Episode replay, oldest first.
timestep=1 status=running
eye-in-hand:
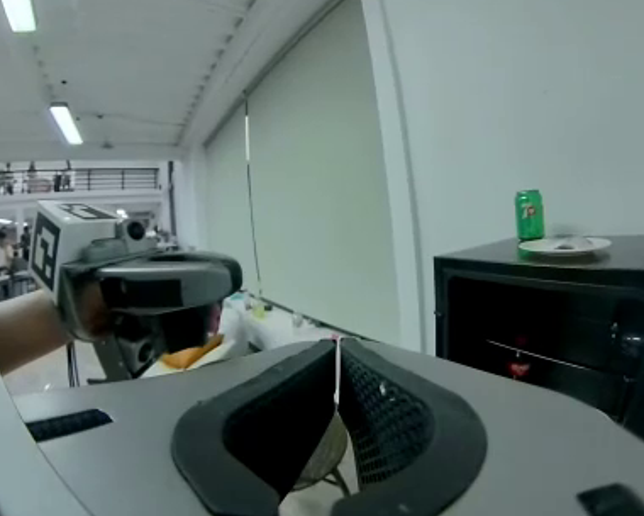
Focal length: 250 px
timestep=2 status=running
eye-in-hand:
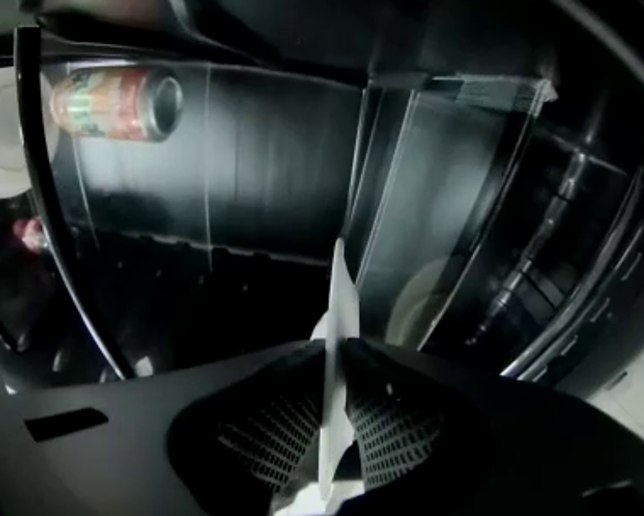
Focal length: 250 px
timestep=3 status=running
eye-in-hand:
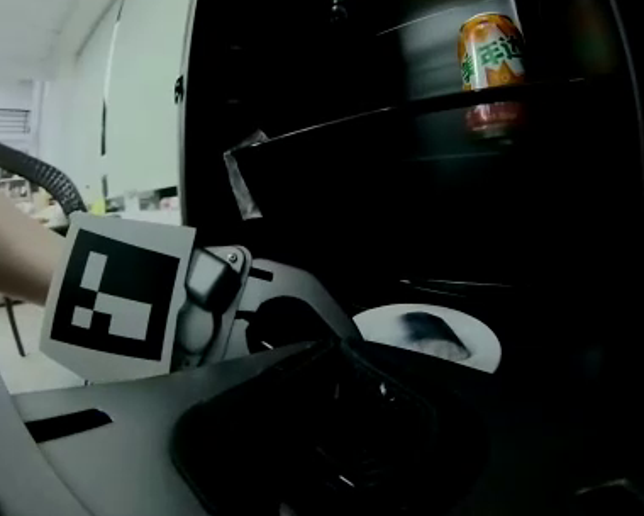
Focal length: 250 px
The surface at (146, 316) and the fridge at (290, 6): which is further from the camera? the fridge at (290, 6)
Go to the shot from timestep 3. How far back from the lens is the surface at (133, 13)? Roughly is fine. 4 feet
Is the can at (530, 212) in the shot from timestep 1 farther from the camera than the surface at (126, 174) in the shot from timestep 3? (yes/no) no
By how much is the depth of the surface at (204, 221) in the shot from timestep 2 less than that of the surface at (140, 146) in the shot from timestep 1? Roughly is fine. 10 feet
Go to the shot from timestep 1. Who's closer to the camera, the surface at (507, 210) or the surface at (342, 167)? the surface at (507, 210)
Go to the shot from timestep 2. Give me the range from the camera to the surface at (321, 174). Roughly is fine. 1 foot
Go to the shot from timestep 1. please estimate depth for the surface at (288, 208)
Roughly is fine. 6 feet
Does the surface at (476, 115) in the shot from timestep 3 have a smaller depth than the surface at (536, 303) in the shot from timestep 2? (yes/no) yes
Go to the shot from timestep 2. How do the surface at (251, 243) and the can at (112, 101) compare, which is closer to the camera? the can at (112, 101)
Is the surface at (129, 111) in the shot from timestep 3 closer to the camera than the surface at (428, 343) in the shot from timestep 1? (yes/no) no
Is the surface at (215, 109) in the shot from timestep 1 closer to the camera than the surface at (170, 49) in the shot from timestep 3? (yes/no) no
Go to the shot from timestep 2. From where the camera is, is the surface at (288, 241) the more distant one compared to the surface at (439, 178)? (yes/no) yes
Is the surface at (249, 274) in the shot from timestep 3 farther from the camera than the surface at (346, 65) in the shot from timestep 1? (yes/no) no
